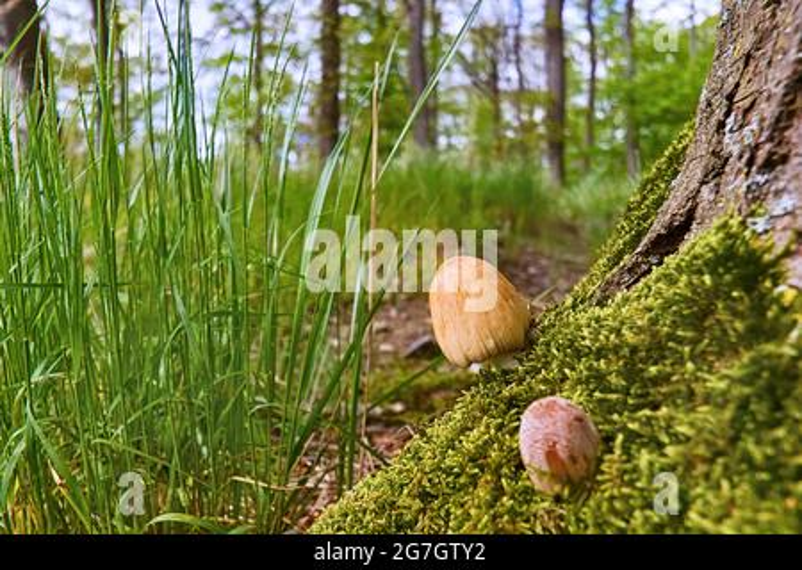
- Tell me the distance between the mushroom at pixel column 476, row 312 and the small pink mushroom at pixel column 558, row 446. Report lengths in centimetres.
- about 5 centimetres
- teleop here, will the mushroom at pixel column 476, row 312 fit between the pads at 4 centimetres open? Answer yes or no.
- yes
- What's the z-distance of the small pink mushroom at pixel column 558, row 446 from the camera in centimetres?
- about 22 centimetres
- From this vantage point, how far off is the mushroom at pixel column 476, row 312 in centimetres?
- about 26 centimetres
